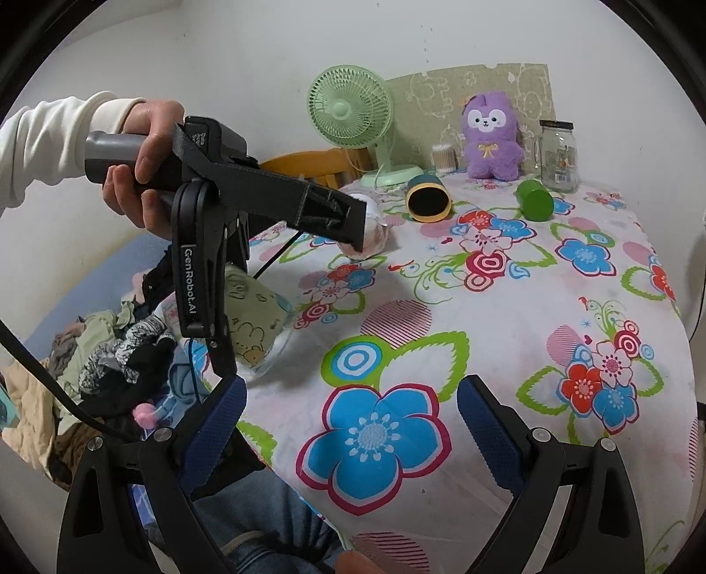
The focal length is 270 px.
real distance the surface at column 478, row 369 to the surface at column 168, row 407 - 81.5 cm.
point-to-point distance the surface at column 327, row 403–the surface at column 341, row 81 - 62.1 cm.
the surface at column 521, row 413 observed depth - 12.8 cm.
distance from camera to the surface at column 327, row 403 - 17.7 cm.
